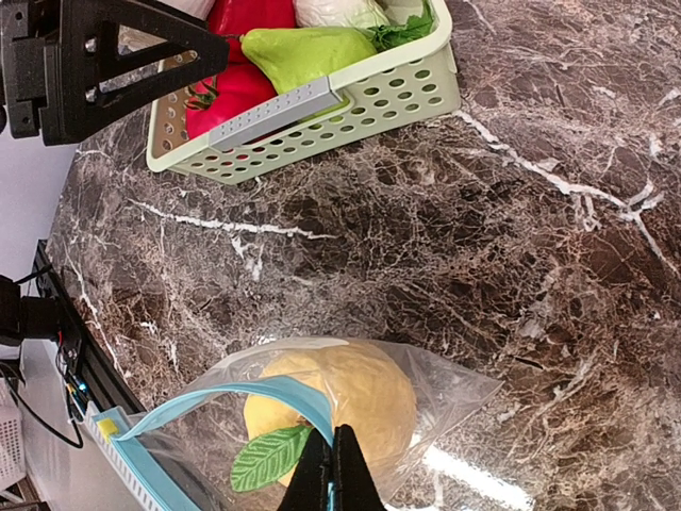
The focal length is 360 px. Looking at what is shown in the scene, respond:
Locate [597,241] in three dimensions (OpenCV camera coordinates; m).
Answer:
(0.149, -0.009, 0.167)

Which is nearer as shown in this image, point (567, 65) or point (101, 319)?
point (567, 65)

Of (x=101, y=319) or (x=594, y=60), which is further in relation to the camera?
(x=101, y=319)

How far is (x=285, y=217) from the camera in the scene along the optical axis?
0.874 feet

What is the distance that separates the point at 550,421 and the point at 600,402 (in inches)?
1.22

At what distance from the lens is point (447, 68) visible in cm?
16.6

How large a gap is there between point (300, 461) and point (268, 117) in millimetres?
158

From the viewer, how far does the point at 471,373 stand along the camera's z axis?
19.1 centimetres

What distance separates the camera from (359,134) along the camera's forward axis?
0.233 m

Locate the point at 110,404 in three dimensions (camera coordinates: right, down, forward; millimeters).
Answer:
(-265, 177, 359)

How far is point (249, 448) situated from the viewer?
0.122 meters

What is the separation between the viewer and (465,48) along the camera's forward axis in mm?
216

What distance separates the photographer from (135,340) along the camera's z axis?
33.9 centimetres

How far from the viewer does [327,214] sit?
25.0 centimetres

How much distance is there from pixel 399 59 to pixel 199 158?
0.148 m

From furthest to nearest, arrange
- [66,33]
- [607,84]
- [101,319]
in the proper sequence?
[101,319] > [607,84] > [66,33]

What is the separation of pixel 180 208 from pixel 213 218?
5.2 cm
